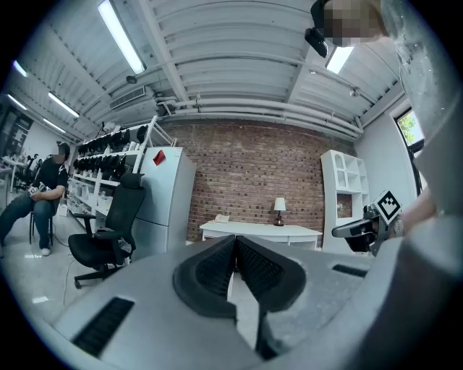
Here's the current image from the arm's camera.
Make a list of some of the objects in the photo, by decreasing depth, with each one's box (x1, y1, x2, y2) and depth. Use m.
table lamp: [274, 197, 286, 226], 1.360 m
white telephone: [215, 214, 229, 223], 1.342 m
red cloth: [153, 150, 166, 166], 1.051 m
white refrigerator: [132, 147, 196, 261], 0.926 m
white desk: [200, 221, 322, 249], 0.902 m

